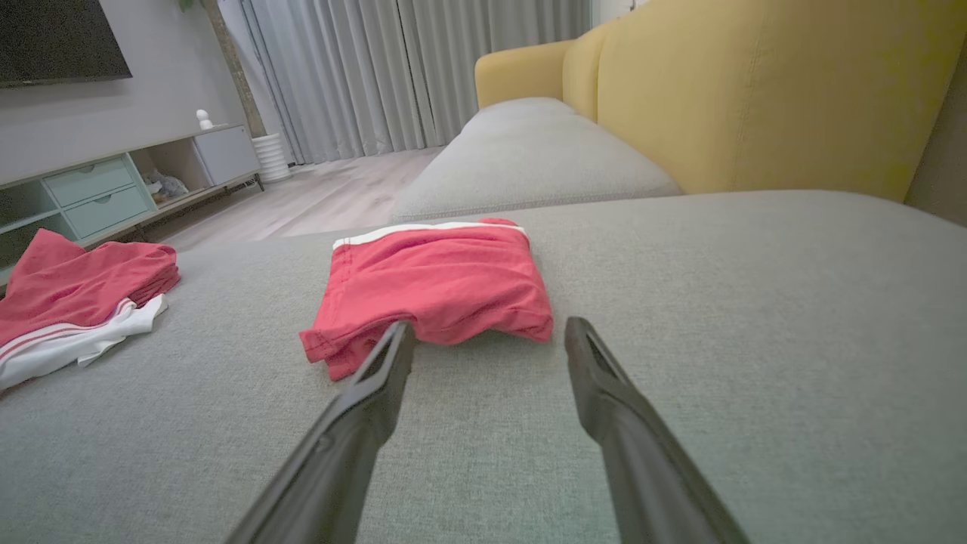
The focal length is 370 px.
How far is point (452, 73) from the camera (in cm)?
341.1
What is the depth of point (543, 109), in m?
1.757
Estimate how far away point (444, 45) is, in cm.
329.7
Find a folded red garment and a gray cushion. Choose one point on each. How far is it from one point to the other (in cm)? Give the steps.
Folded red garment: at (431, 283), depth: about 23.9 cm
Gray cushion: at (755, 339), depth: about 22.1 cm
Difference across the image: about 19.9 cm
Depth difference = 23.9 - 22.1 = 1.8 cm
Distance = sqrt(difference across the image^2 + depth difference^2) = sqrt(19.9^2 + 1.8^2) = 20.0 cm
